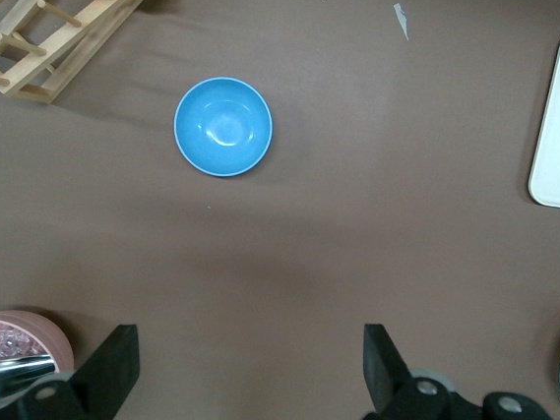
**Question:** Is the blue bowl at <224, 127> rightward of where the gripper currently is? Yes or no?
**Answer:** No

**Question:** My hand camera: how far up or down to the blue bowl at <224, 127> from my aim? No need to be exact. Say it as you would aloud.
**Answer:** Up twelve centimetres

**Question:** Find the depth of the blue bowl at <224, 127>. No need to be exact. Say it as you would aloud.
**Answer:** Fifty-six centimetres

